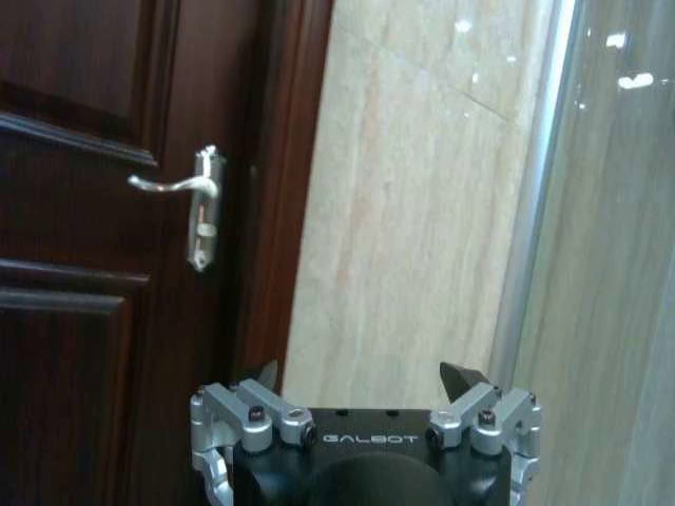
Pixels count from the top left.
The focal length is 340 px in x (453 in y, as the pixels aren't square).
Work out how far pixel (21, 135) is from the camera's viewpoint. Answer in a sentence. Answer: From the viewpoint of this photo, pixel (21, 135) is 16.9 inches away.
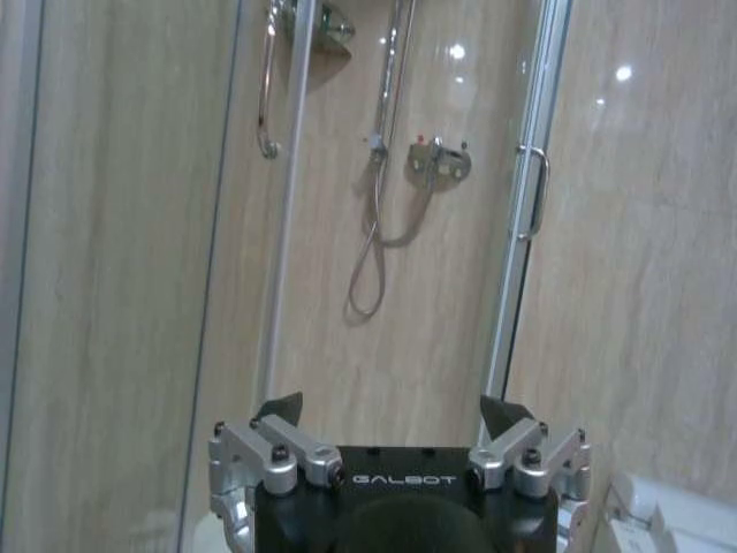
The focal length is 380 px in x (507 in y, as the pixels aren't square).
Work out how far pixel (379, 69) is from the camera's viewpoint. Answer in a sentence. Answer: From the viewpoint of this photo, pixel (379, 69) is 48.9 inches away.
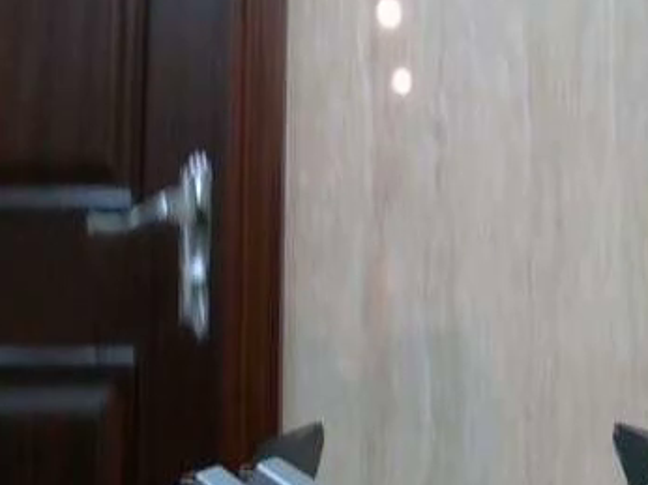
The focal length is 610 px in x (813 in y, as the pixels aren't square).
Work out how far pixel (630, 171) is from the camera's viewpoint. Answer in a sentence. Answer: From the viewpoint of this photo, pixel (630, 171) is 21.2 inches away.
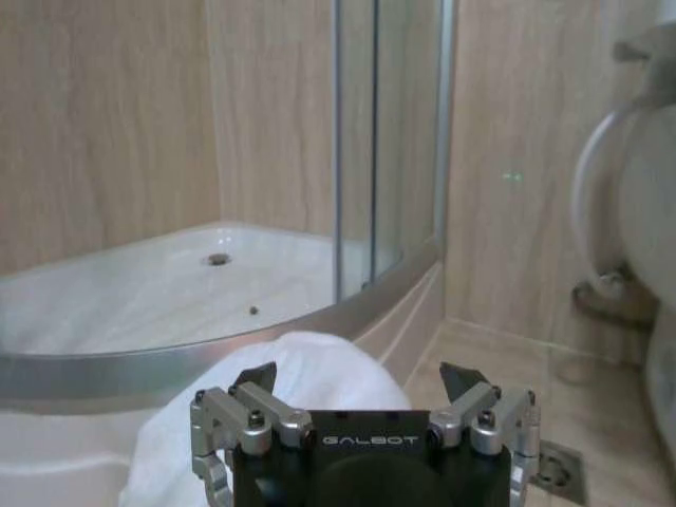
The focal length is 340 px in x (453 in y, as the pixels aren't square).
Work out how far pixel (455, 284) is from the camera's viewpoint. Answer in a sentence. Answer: From the viewpoint of this photo, pixel (455, 284) is 34.4 inches away.
